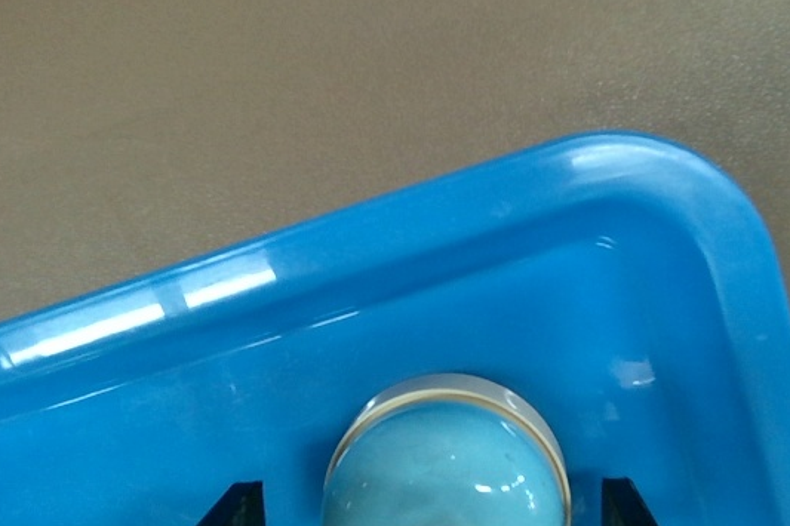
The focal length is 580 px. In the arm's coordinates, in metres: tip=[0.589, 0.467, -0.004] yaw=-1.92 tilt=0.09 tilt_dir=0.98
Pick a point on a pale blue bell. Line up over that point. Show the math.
Pale blue bell: pixel (445, 508)
Spot straight below the gripper: (432, 489)
Error right in the picture ≈ 0.009 m
Error up in the picture ≈ 0.015 m, after correcting for the viewing angle (in raw pixels, the point is below the landing spot)
Picture right, in the arm's axes = (cos(yaw), sin(yaw)) = (cos(-1.92), sin(-1.92)) = (-0.342, -0.940)
Picture up, in the arm's axes = (-sin(yaw), cos(yaw)) = (0.940, -0.342)
Move = error right · picture right + error up · picture up = 0.009 · (-0.342, -0.940) + 0.015 · (0.940, -0.342) = (0.011, -0.014) m
Target = tip + move = (0.589, 0.467) + (0.011, -0.014) = (0.600, 0.453) m
Distance to move = √(0.011² + (-0.014)²) = 0.018 m
Lined up before the move (within 0.02 m)? 0.018 < 0.02, so yes
